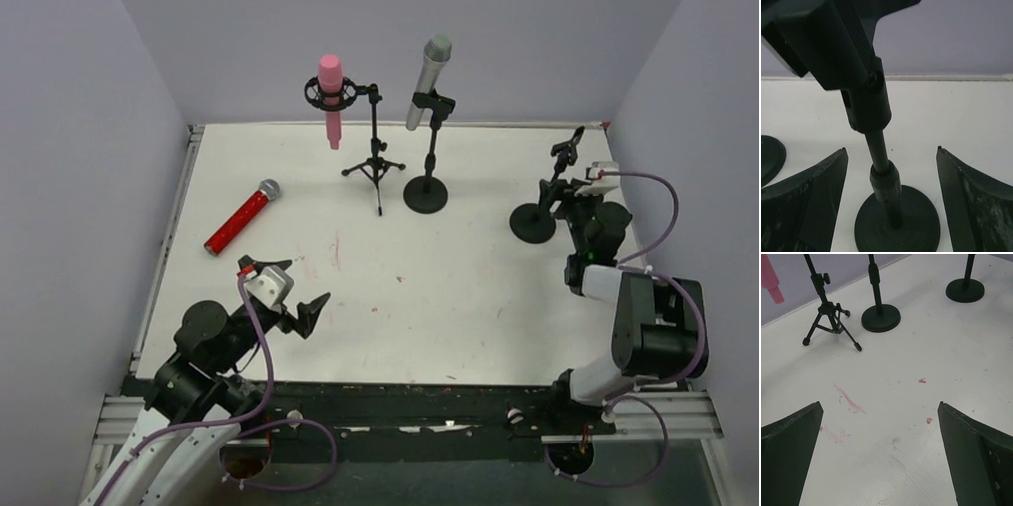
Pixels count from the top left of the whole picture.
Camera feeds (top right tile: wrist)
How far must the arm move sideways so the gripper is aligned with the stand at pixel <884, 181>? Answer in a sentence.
Taken left-right from the claw, the stand at pixel <884, 181> is located 0.6 centimeters left.
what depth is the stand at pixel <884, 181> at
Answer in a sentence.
The z-distance from the camera to the stand at pixel <884, 181> is 15.6 centimeters.
